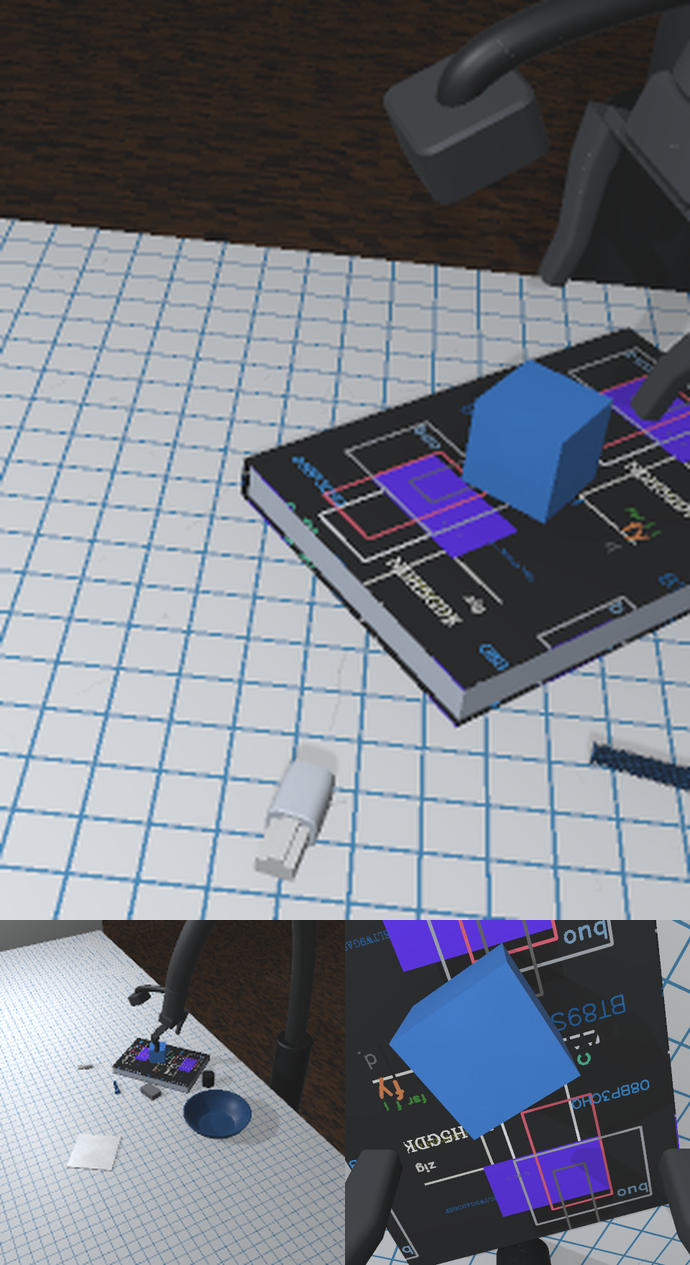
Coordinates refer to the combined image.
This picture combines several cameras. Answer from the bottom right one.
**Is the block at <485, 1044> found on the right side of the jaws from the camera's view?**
No.

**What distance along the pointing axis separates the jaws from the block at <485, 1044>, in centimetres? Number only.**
2.1

